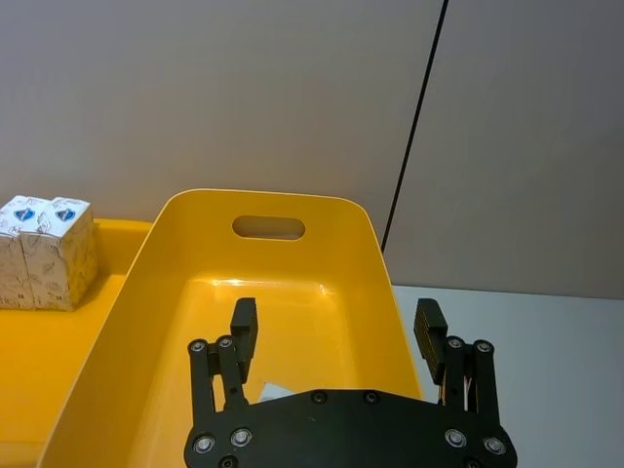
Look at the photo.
dist pixel (258, 420) to the deep yellow bin at (322, 262)?

33.9 cm

Farther one, the deep yellow bin at (322, 262) or pixel (253, 79)?

The deep yellow bin at (322, 262)

In this image, which is closer: pixel (125, 23) or pixel (579, 390)?

Pixel (125, 23)

